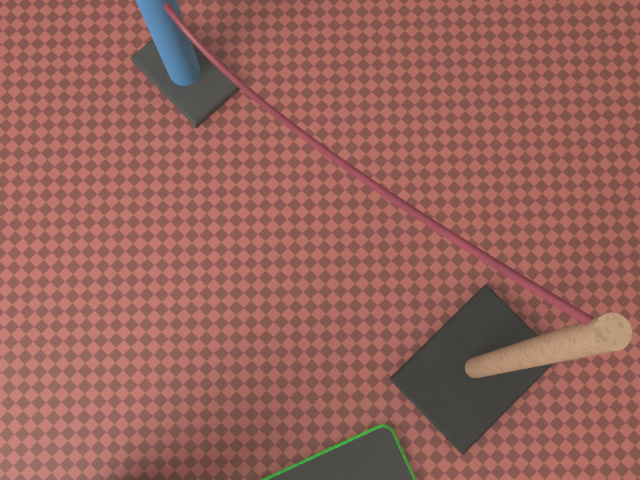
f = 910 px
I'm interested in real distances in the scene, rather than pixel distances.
Between the point at 226,62 and the point at 435,352, the distance is 0.32 m.
The distance between the lens and the point at 208,109 is 0.81 m.
Measured point to point, the point at 311,9 and the point at 221,102 are 0.12 m apart.
